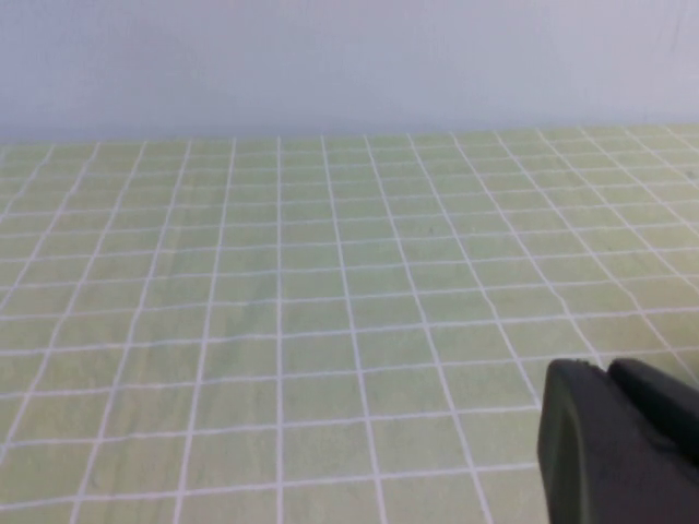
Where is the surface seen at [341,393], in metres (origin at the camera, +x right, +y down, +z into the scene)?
(-0.003, 0.066, 0.373)

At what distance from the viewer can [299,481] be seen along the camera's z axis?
0.32 metres

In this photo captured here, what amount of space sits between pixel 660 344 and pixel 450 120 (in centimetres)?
36.2

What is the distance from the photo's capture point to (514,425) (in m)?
0.35

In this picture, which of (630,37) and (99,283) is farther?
(630,37)

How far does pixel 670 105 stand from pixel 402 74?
0.964 feet

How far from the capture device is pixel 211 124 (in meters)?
0.68

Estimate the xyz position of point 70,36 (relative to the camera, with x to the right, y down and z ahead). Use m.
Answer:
(-0.254, -0.222, 0.617)

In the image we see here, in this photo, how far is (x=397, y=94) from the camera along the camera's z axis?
674 mm

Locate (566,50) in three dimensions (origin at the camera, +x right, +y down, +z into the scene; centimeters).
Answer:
(22.0, -22.6, 66.8)

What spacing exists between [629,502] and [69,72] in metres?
0.67

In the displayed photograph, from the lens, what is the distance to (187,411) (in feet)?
1.18

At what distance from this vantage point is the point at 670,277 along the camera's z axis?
18.68 inches

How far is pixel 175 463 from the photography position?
0.33 meters

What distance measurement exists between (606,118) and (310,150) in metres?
0.32

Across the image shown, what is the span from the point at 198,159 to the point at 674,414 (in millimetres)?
600

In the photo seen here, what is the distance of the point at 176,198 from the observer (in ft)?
1.90

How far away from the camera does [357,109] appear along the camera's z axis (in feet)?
2.23

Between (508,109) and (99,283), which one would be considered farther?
(508,109)

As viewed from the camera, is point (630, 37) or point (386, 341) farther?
point (630, 37)

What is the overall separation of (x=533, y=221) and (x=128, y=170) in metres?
0.37
